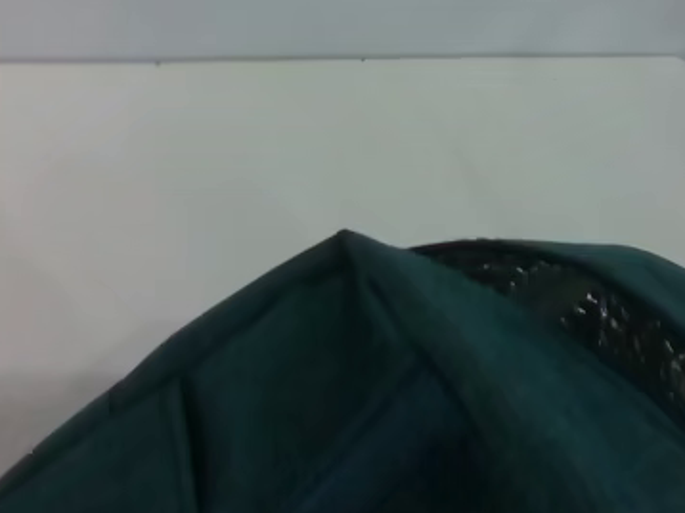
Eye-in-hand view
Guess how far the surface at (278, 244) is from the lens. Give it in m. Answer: 0.474 m
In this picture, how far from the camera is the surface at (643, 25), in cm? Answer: 75.4 cm
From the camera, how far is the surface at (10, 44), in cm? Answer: 43.1 cm
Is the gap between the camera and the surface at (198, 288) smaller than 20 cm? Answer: Nope
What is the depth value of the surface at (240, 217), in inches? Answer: 18.5 in
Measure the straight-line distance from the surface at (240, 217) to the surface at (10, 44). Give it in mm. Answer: 109 mm
